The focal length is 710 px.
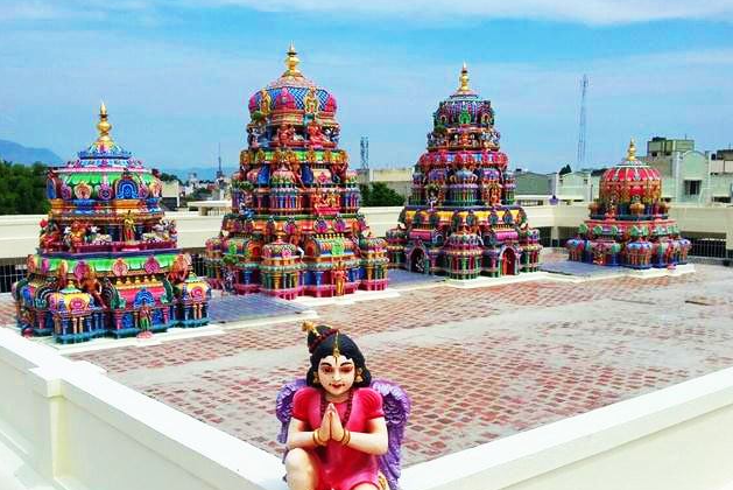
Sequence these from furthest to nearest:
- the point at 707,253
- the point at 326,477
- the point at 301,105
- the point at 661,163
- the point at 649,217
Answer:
1. the point at 661,163
2. the point at 707,253
3. the point at 649,217
4. the point at 301,105
5. the point at 326,477

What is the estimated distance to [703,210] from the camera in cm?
2753

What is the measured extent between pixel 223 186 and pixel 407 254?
164 ft

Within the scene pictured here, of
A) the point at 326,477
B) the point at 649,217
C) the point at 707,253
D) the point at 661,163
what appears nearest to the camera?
the point at 326,477

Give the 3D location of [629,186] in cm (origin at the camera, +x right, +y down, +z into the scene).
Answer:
(875, -195, 2376)

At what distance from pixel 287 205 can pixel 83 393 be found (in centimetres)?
1079

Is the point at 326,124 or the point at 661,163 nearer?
the point at 326,124

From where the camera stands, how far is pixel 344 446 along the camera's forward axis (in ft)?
14.9

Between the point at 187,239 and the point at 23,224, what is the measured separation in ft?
16.2

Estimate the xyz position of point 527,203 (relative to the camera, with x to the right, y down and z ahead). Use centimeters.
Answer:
(940, -242, 4172)

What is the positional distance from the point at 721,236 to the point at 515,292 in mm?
12471

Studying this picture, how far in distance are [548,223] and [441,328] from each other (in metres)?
19.6

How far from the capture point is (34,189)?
38.4m

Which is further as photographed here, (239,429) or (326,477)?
(239,429)

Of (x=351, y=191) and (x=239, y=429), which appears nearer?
(x=239, y=429)

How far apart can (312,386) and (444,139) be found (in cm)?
1892

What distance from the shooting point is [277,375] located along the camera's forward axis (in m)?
10.7

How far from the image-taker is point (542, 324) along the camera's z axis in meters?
14.6

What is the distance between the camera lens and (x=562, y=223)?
1281 inches

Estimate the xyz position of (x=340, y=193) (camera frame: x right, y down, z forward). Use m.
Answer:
(-0.68, -1.37, 18.87)

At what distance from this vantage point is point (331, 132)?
19.7 meters

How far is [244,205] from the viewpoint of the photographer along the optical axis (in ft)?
61.8

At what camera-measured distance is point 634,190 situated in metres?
23.7
